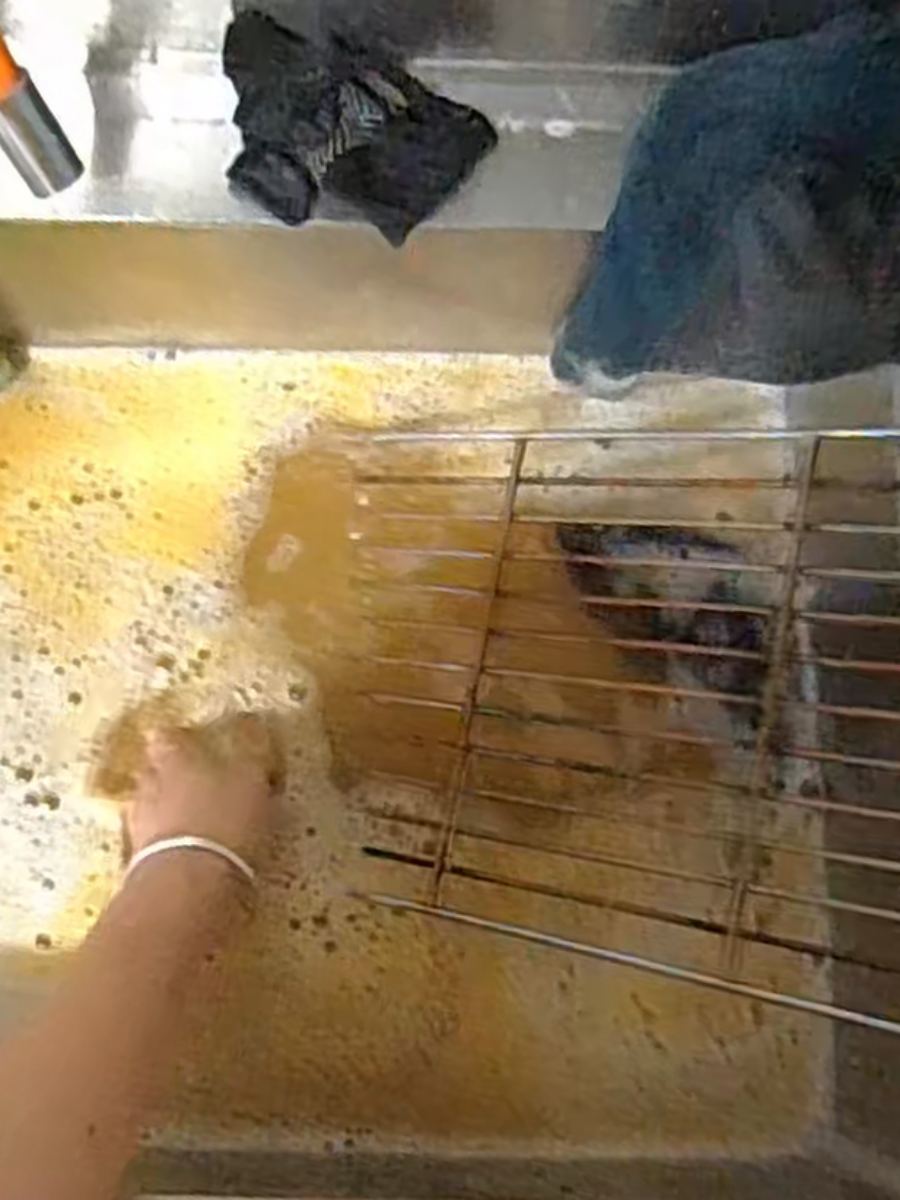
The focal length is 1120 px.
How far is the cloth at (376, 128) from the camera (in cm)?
49.6
